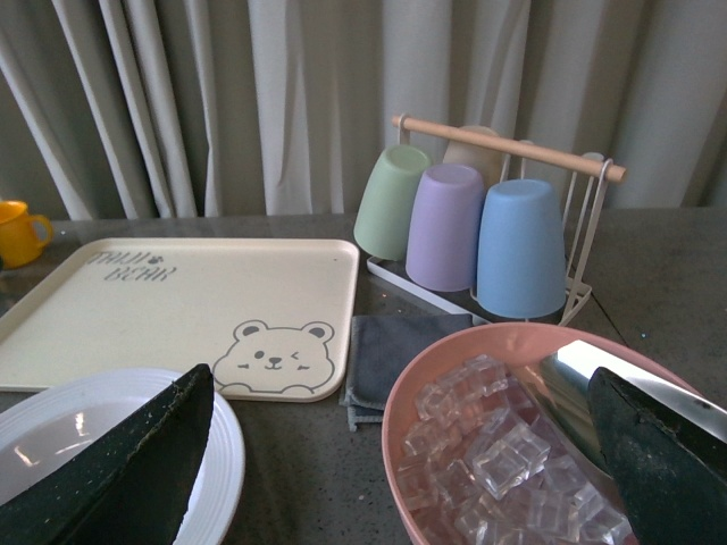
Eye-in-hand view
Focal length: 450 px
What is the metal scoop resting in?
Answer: The pink bowl of clear cubes
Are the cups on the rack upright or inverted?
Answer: Inverted
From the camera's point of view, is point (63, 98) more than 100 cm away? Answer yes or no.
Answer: No.
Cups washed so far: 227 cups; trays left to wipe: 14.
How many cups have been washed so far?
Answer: So far, 227 cups have been washed.
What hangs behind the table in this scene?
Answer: Pale grey curtains hang behind the dark table.
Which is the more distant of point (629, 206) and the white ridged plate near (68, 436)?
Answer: Point (629, 206).
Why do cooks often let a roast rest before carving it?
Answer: Resting lets the juices settle back into the meat, so less runs out when it is cut.
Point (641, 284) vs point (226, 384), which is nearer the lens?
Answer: Point (226, 384).
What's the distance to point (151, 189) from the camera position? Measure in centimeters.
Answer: 68.8 cm.
